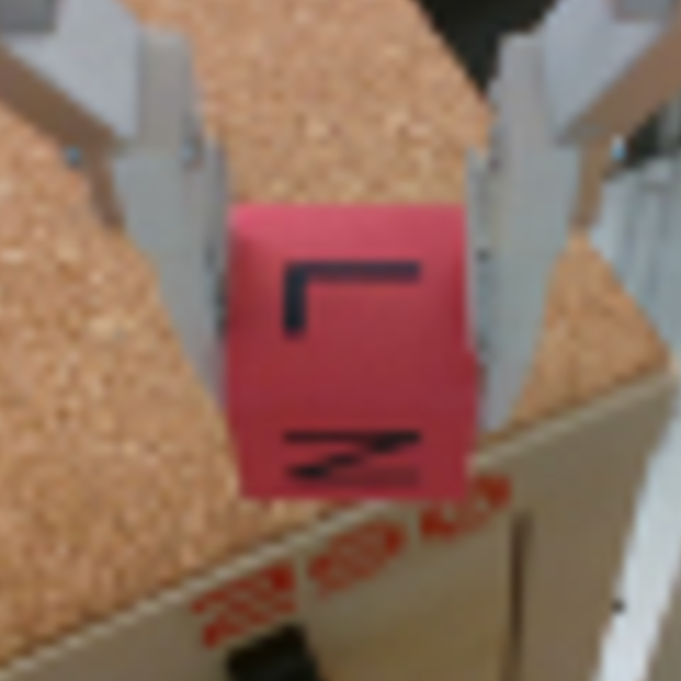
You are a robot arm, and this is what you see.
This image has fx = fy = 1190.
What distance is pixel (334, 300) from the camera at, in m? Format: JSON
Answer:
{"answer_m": 0.187}
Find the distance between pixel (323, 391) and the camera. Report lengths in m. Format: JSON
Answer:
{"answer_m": 0.186}
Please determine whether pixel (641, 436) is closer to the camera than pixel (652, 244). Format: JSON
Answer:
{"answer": true}
